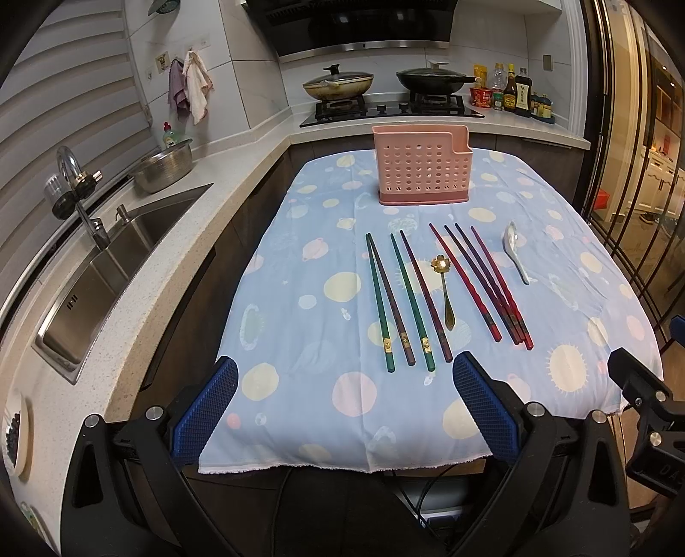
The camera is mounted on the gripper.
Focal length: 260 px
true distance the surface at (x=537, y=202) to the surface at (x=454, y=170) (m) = 0.222
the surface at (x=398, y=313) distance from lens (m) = 0.310
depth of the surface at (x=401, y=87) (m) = 1.129
